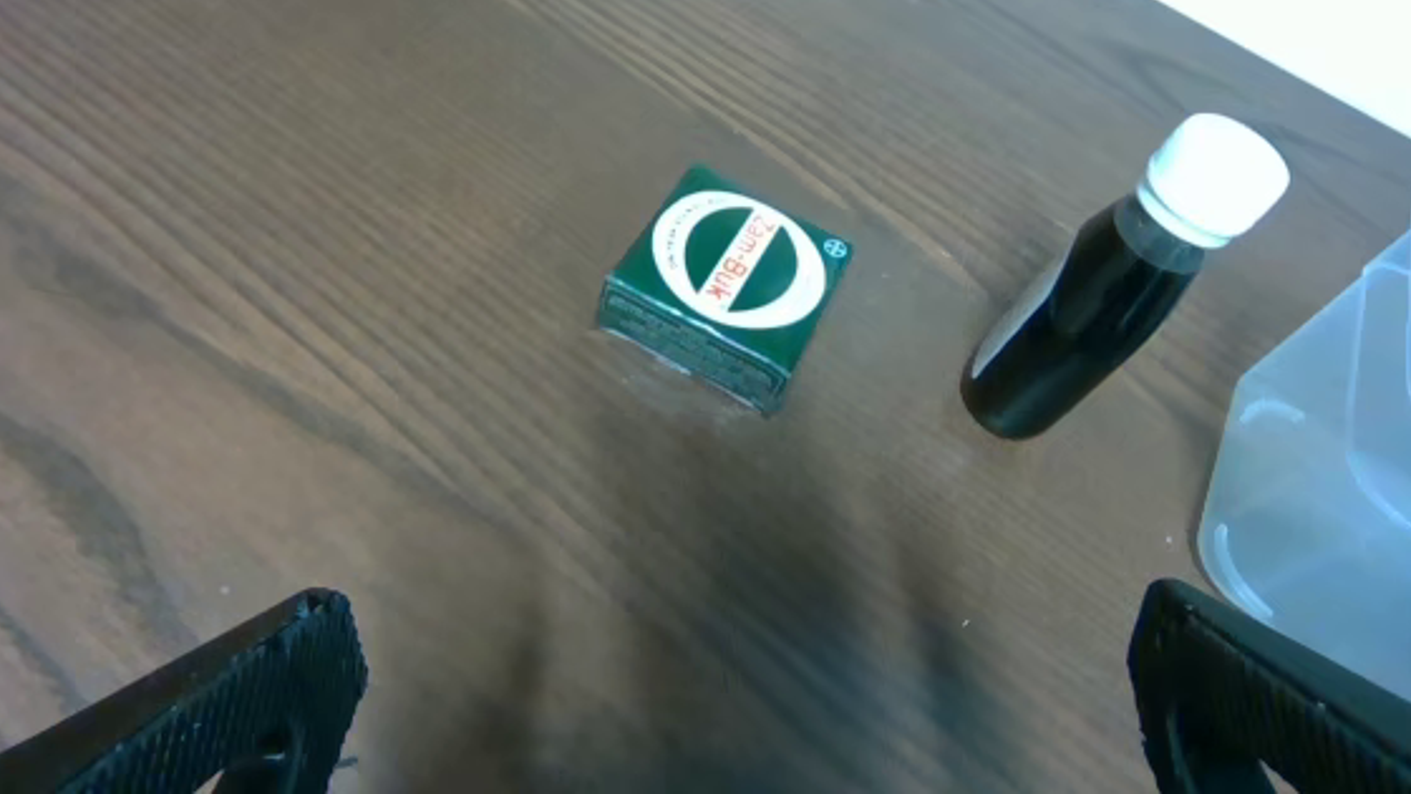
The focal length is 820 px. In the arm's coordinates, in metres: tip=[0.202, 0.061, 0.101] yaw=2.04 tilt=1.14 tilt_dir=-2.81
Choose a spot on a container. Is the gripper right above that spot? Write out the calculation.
Container: pixel (1402, 467)
Going straight down, the gripper lands: below the image
Gap right in the image ≈ 0.191 m
Gap up in the image ≈ 0.071 m
Image right, in the arm's axes = (cos(yaw), sin(yaw)) = (cos(2.04), sin(2.04)) = (-0.452, 0.892)
Image up, in the arm's axes = (-sin(yaw), cos(yaw)) = (-0.892, -0.452)
Move = gap right * image right + gap up * image up = 0.191 * (-0.452, 0.892) + 0.071 * (-0.892, -0.452) = (-0.150, 0.138) m
Target = tip + move = (0.202, 0.061) + (-0.150, 0.138) = (0.052, 0.199) m
Length of the move = sqrt((-0.150)^2 + 0.138^2) = 0.204 m
Lined up (within 0.02 m)? 0.204 >= 0.02, so no
